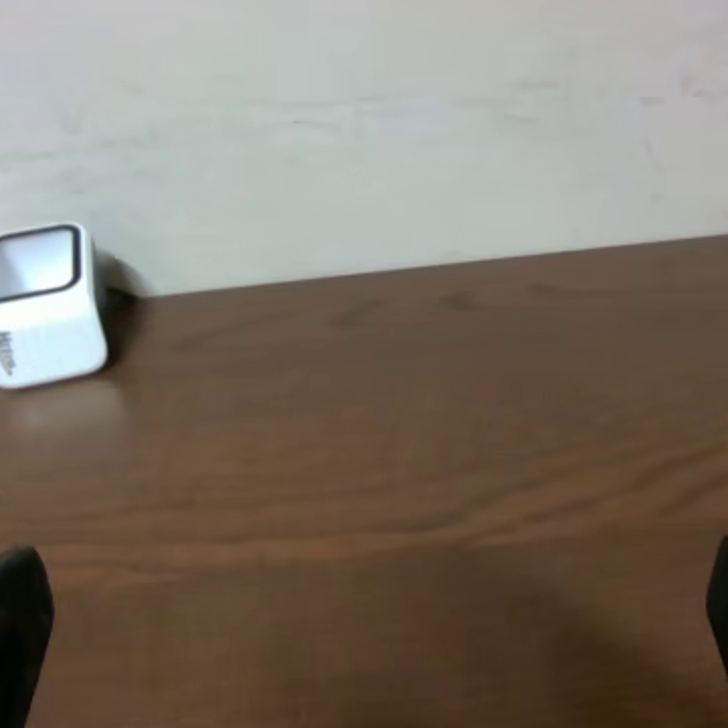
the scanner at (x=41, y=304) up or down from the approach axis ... down
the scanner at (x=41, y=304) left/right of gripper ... left
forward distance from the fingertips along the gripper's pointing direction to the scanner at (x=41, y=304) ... 36.9 centimeters
